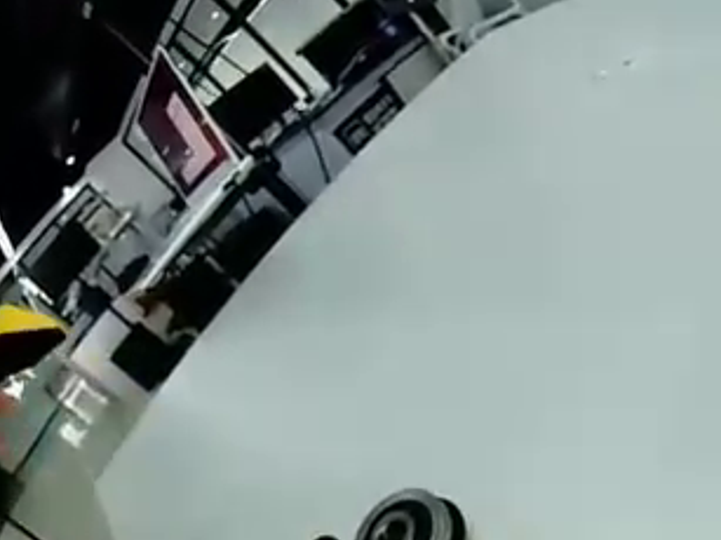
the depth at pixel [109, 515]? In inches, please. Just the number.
15.8
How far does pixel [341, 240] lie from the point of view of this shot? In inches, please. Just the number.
20.4
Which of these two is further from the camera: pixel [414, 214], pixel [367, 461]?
pixel [414, 214]
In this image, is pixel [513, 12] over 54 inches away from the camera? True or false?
True
